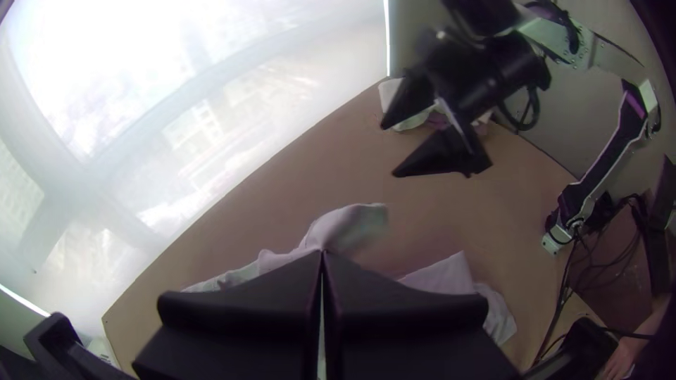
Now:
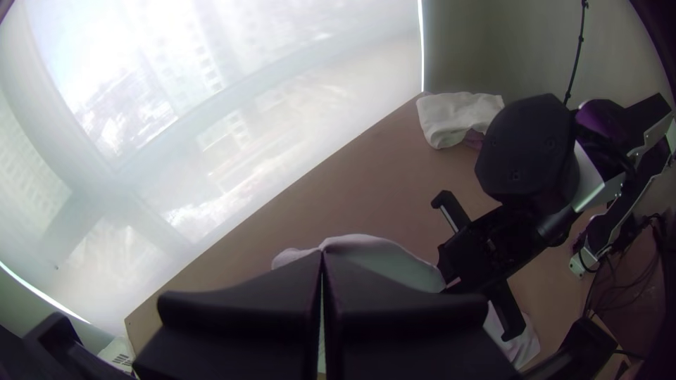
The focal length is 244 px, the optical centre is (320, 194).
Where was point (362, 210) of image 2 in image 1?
[327, 193]
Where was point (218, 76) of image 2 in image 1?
[188, 70]
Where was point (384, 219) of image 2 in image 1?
[350, 200]
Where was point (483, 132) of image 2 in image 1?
[445, 113]
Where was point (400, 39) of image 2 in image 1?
[364, 27]
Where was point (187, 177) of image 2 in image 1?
[158, 174]
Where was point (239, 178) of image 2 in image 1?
[209, 172]
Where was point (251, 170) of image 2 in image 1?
[220, 164]
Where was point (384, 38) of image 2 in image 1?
[348, 27]
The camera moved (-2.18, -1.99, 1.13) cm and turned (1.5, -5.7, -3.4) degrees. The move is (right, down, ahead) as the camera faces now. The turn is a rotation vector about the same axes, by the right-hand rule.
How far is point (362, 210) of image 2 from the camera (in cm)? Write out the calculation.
Match in image 1: (327, 193)
Lens distortion: small
Corrected for the turn = (327, 193) rotated by (-1.5, 5.7, 3.4) degrees = (351, 201)
Shift in x = 351 − 362 = -11 px
Pixels from centre = 351 − 320 = 31 px
Depth = (focal length × move right − pixels from centre × move ahead) / shift = (244 × (-2.18) − 31 × 1.13) / (-11) = (-531.92 − 35.03) / (-11) = -566.95 / (-11) = 51.5 cm
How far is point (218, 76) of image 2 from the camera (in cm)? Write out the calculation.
Match in image 1: (188, 70)
Lens distortion: too large to triangulate
Estimated depth ≈ 53.9 cm
